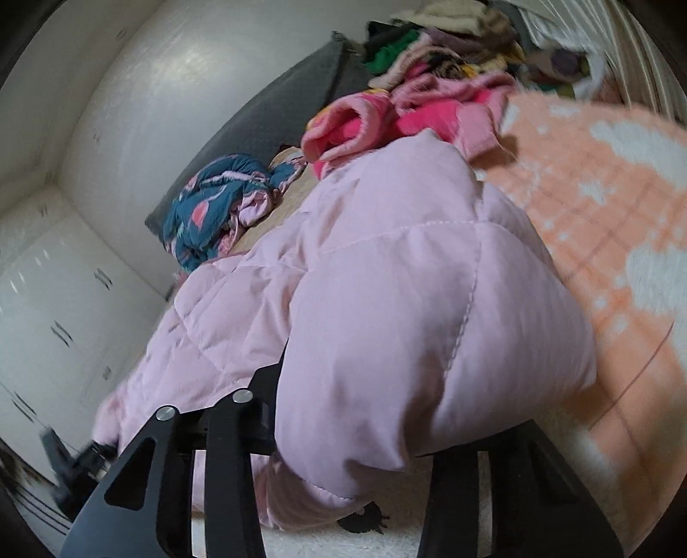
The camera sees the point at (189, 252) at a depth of 1.3 m.
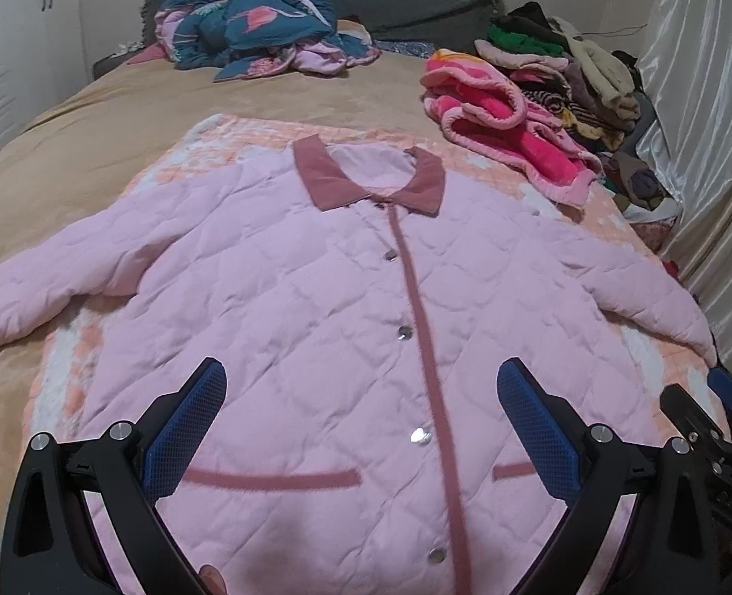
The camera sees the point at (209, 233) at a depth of 0.3 m.
